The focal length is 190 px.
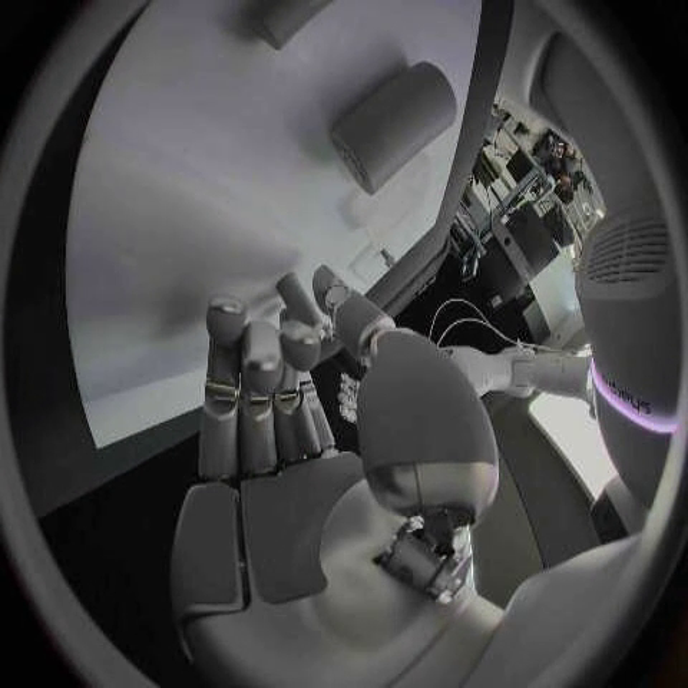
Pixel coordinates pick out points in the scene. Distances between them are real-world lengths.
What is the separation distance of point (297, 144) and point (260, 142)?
19 millimetres

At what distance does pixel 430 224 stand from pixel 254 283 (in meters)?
0.310

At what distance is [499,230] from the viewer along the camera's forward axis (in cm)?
80.7

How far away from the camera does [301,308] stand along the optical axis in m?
0.120

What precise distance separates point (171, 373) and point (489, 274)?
1398 mm

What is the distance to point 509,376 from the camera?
15.79 inches

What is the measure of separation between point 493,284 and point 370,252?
47.18 inches

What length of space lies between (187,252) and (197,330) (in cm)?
4.7

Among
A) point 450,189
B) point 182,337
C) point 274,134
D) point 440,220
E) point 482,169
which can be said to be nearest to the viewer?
point 274,134

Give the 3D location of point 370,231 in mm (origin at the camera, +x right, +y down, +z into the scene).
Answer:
(32, -88, 176)

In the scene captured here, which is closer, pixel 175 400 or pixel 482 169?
pixel 175 400

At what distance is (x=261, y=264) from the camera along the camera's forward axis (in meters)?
0.103

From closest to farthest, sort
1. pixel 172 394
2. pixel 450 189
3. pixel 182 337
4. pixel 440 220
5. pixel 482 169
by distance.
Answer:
pixel 182 337, pixel 172 394, pixel 450 189, pixel 440 220, pixel 482 169

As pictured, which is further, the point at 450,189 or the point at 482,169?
the point at 482,169

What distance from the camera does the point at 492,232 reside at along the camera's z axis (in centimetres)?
84.1

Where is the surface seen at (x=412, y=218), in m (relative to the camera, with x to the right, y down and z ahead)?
(0.093, -0.125, 0.212)

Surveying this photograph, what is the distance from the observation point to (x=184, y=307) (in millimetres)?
77

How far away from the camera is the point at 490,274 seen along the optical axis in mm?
944

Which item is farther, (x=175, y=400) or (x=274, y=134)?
(x=175, y=400)

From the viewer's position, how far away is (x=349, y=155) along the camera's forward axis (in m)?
0.068

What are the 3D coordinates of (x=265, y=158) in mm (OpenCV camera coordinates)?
(-29, -60, 61)

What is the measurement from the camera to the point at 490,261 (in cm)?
92.1

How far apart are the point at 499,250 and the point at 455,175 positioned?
105.1 cm
